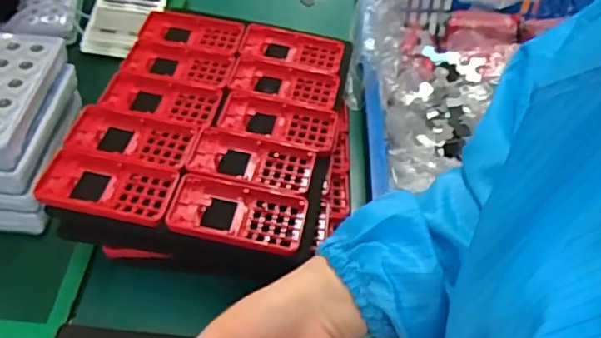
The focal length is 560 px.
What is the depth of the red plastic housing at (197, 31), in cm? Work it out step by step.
Opposite edges: (143, 24), (241, 39)
True size ≈ 12.2 cm
Size in pixels = √((241 − 143)² + (39 − 24)²) = 99 px
Depth = focal length × true size ÷ size in pixels = 560 × 12.2 ÷ 99 = 69.0 cm
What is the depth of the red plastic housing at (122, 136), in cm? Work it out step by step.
Opposite edges: (74, 125), (192, 149)
True size ≈ 12.3 cm
Size in pixels = √((192 − 74)² + (149 − 125)²) = 120 px
Depth = focal length × true size ÷ size in pixels = 560 × 12.3 ÷ 120 = 57.4 cm
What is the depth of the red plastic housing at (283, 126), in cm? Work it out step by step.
Opposite edges: (221, 111), (337, 134)
True size ≈ 13.0 cm
Size in pixels = √((337 − 221)² + (134 − 111)²) = 118 px
Depth = focal length × true size ÷ size in pixels = 560 × 13.0 ÷ 118 = 61.7 cm
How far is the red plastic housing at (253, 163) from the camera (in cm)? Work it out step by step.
Opposite edges: (194, 147), (312, 174)
True size ≈ 12.3 cm
Size in pixels = √((312 − 194)² + (174 − 147)²) = 121 px
Depth = focal length × true size ÷ size in pixels = 560 × 12.3 ÷ 121 = 56.9 cm
